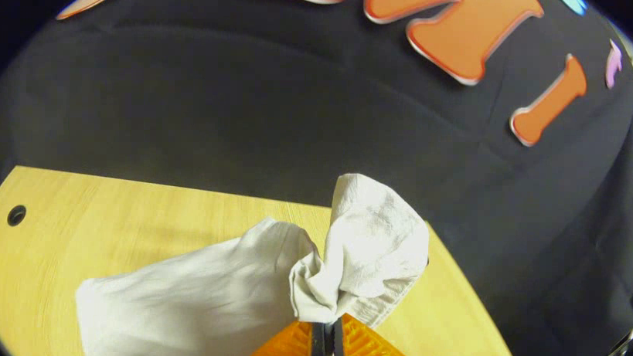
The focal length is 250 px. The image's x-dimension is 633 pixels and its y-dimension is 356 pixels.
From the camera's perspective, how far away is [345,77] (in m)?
0.21

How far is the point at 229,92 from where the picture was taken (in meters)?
0.20

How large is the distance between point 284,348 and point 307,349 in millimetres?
11

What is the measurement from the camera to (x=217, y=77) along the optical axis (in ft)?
0.62

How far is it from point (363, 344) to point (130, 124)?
10.76 inches

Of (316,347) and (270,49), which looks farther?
(270,49)

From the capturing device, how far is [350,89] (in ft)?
0.73

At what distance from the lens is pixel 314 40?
18.3 cm

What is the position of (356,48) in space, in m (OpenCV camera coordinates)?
(0.033, -0.134, 0.193)

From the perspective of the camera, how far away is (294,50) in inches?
7.36

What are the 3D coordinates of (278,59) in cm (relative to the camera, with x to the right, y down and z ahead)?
(-3.3, -11.8, 19.1)

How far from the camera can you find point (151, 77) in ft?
0.54

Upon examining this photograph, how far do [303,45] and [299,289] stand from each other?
0.21 metres

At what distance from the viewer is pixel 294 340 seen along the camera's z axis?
3.67 inches

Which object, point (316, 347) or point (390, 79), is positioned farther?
point (390, 79)

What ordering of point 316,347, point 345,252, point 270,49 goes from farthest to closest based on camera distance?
point 270,49, point 345,252, point 316,347

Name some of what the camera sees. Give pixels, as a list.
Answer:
- wooden table (90, 233)
